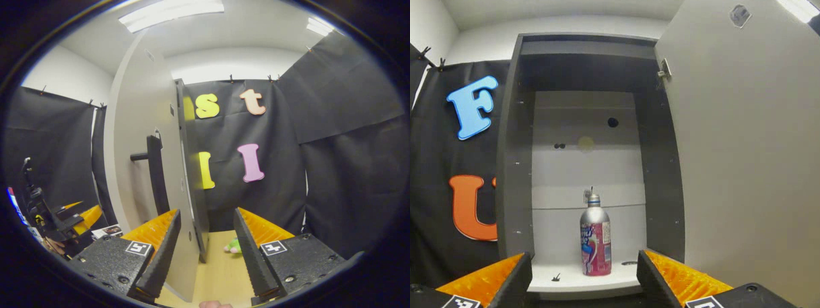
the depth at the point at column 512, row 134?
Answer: Around 0.420 m
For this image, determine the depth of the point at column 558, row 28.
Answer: Around 1.515 m
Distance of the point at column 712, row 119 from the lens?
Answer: Around 0.332 m
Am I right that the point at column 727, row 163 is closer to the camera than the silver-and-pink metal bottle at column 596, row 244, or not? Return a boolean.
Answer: True
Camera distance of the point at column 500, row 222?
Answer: Around 0.321 m
